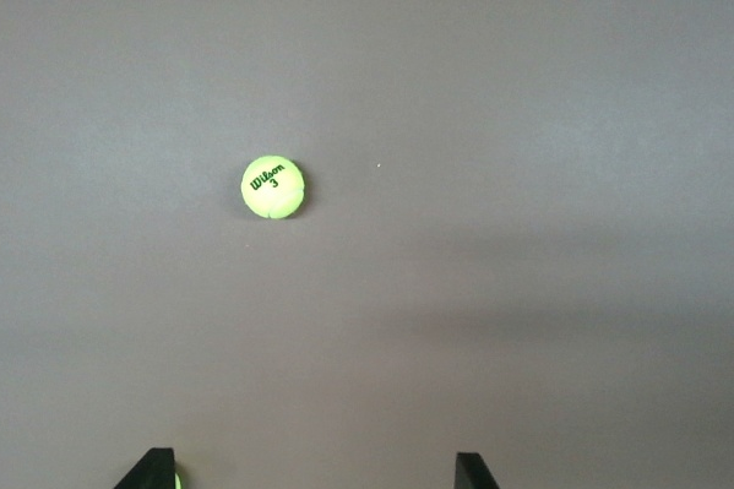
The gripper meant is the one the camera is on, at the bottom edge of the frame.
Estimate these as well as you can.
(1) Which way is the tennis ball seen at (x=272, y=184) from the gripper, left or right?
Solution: left
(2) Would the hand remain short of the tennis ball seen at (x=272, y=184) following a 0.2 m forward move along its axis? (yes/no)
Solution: yes
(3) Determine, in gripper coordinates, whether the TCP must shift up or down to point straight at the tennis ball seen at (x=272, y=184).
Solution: up
